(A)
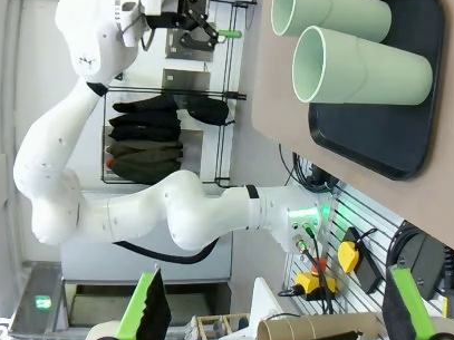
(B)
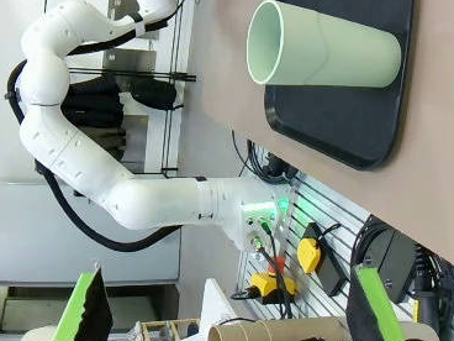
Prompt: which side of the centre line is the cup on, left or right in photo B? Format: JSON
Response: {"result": "right"}

